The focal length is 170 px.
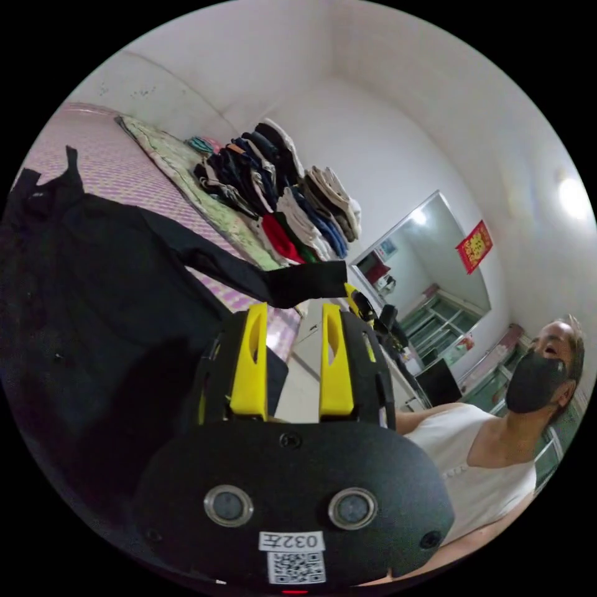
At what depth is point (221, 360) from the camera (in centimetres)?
7.8

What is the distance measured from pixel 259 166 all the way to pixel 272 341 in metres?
0.646

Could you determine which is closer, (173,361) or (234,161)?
(173,361)

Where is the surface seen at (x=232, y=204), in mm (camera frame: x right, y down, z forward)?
(-275, -404, 611)

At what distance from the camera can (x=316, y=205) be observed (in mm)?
492

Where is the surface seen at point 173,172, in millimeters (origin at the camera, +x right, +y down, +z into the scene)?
(-464, -483, 424)

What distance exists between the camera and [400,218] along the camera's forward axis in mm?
1464

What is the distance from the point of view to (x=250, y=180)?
0.581 m

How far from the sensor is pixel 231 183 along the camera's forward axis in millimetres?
532

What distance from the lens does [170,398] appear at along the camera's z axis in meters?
0.120

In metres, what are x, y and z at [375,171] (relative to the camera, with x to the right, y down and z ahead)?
(0.722, -1.272, 1.300)

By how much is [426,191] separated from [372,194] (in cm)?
61.3

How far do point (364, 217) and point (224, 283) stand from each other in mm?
1638

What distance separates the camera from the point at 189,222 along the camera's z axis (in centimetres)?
36.4

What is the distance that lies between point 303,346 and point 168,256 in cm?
158.2

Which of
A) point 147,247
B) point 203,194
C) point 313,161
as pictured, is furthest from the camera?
point 313,161

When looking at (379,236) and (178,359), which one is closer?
(178,359)

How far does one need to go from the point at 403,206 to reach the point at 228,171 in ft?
5.406

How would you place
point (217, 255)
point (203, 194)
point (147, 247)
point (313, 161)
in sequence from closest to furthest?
point (147, 247), point (217, 255), point (203, 194), point (313, 161)

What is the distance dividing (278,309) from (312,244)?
9.55 inches

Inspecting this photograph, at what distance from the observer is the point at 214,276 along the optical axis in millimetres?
292

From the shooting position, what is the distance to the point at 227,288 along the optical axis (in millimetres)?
313

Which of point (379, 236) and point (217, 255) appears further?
point (379, 236)
